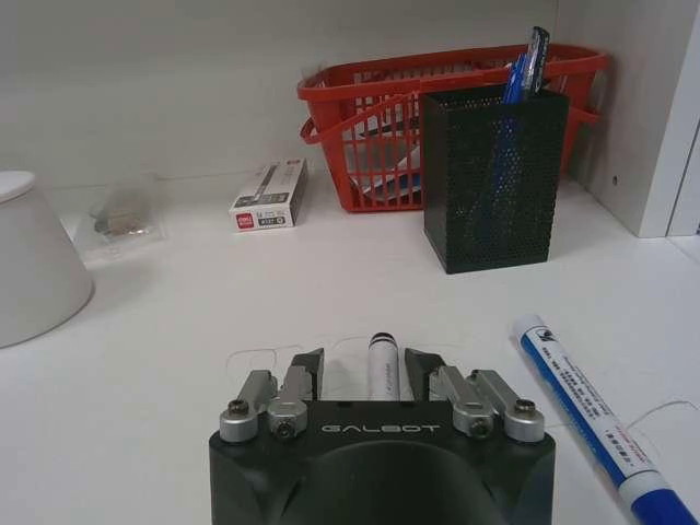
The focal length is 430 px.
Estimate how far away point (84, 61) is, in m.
0.510
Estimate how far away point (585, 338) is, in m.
0.228
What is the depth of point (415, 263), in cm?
31.5
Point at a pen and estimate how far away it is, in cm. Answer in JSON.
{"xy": [645, 491], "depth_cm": 14.1}
